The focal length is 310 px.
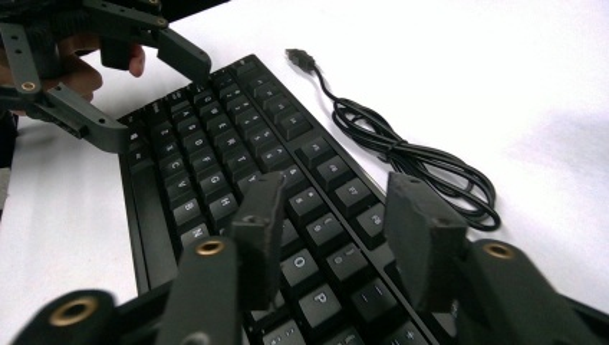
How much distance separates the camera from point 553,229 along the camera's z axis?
5.82 inches

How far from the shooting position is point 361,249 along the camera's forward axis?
139 mm

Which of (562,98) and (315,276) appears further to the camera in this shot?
(562,98)

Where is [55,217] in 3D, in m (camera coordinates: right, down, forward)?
(-0.170, 0.031, 0.211)

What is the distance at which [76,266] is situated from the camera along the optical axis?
7.16 inches

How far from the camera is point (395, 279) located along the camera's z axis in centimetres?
12.8

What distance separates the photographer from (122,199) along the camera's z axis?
0.690ft

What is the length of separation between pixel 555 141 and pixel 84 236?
292 mm

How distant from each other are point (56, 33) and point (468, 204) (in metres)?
0.264

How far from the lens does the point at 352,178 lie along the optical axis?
164 mm

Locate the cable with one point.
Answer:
(418, 160)

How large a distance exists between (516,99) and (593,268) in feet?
0.382

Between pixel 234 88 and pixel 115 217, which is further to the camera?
pixel 234 88

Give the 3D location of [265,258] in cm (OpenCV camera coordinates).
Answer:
(-0.9, 1.9, 7.1)

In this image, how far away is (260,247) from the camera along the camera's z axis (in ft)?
0.230

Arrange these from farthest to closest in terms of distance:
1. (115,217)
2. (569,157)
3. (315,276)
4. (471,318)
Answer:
(115,217) → (569,157) → (315,276) → (471,318)

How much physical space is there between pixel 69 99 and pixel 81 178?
96 mm

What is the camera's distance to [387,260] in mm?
135

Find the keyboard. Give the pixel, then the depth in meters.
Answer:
[208,151], 0.198 meters
